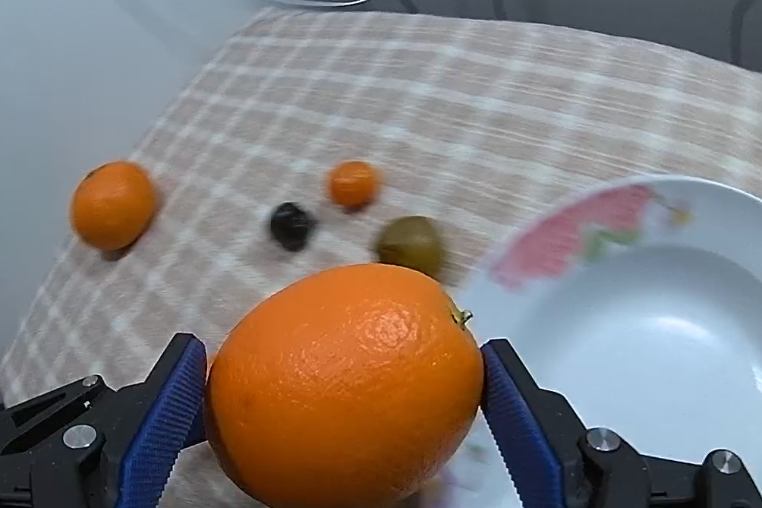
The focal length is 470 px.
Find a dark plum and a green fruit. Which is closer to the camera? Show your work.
Dark plum: at (292, 224), depth ≈ 25.5 cm
Green fruit: at (411, 242), depth ≈ 20.1 cm
Comparison: 20.1 < 25.5
Closer: green fruit
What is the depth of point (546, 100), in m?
0.242
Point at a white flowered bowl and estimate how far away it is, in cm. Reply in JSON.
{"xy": [672, 351], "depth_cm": 14.2}
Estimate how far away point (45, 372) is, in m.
0.307
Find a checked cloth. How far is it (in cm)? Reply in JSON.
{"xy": [483, 100], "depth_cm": 26.2}
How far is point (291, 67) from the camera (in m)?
0.371
